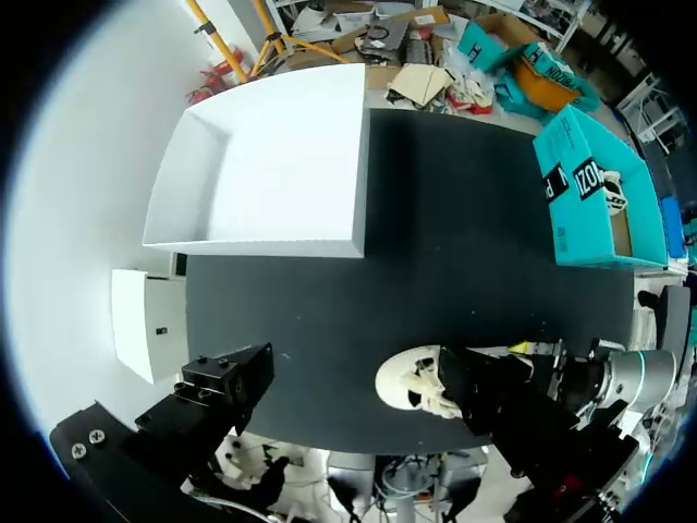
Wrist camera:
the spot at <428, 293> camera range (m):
0.351
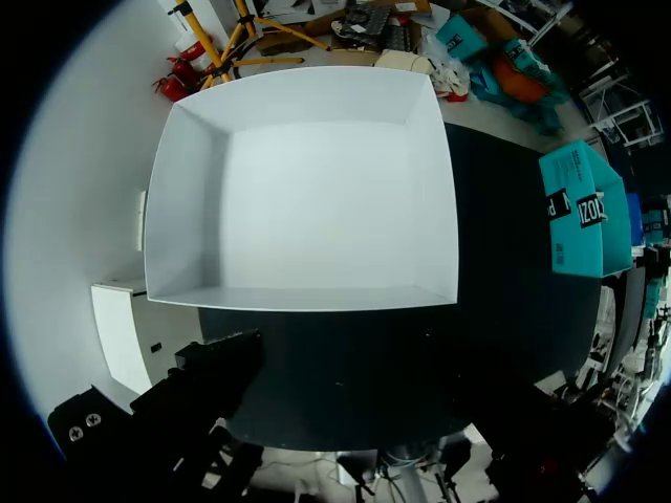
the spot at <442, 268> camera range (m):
0.235
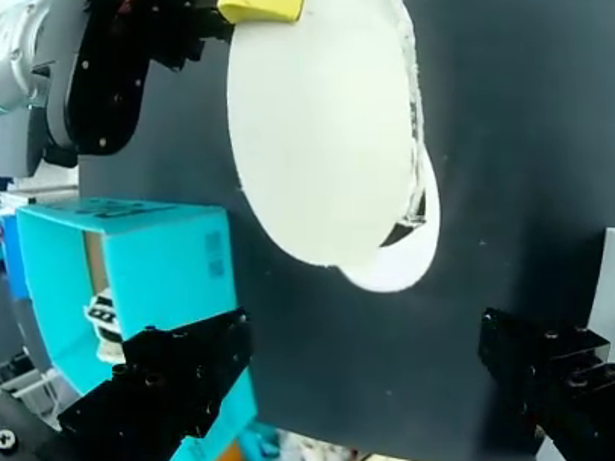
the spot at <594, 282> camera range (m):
0.198
